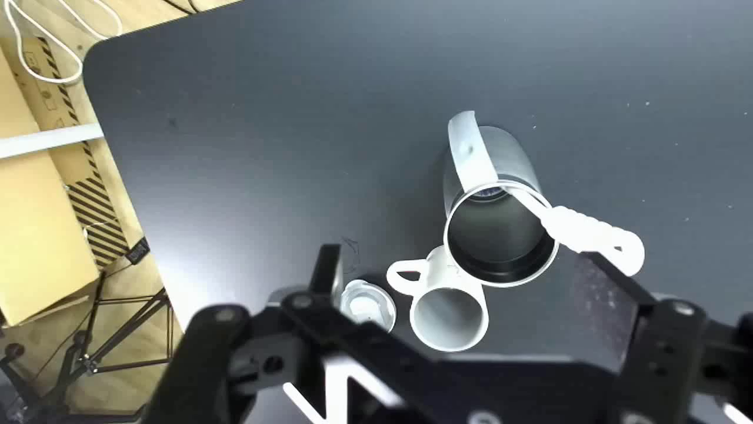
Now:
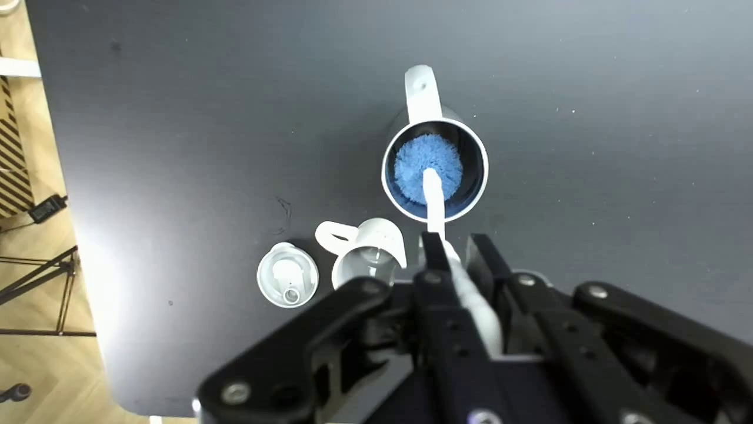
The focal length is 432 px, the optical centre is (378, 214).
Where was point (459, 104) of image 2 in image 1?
[515, 117]
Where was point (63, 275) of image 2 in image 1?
[164, 307]
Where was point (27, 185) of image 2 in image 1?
[120, 232]
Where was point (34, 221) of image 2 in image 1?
[131, 263]
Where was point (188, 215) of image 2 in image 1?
[263, 266]
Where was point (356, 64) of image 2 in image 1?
[400, 96]
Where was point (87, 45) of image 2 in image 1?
[148, 125]
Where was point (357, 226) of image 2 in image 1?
[426, 258]
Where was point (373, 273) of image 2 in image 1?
[450, 306]
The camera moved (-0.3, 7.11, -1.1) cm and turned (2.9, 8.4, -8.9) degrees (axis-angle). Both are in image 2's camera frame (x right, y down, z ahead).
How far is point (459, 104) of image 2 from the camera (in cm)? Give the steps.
Match in image 1: (515, 117)
Lens distortion: small
Without the rotation = (515, 117) rotated by (-2.9, -8.4, 8.9) degrees = (458, 159)
Disparity in y = 159 − 104 = 55 px
Pixels from centre = 159 − 214 = -55 px
Depth = (focal length × move down − pixels from centre × move ahead) ÷ disparity = (432 × 7.11 − (-55) × (-1.1)) ÷ 55 = (3071.52 − 60.5) ÷ 55 = 3011.02 ÷ 55 = 54.7 cm
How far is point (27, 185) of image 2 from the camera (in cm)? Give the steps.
Match in image 1: (120, 232)
Lens distortion: small
Without the rotation = (120, 232) rotated by (-2.9, -8.4, 8.9) degrees = (24, 207)
Disparity in y = 207 − 185 = 22 px
Pixels from centre = 207 − 214 = -7 px
Depth = (focal length × move down − pixels from centre × move ahead) ÷ disparity = (432 × 7.11 − (-7) × (-1.1)) ÷ 22 = (3071.52 − 7.7) ÷ 22 = 3063.82 ÷ 22 = 139.3 cm
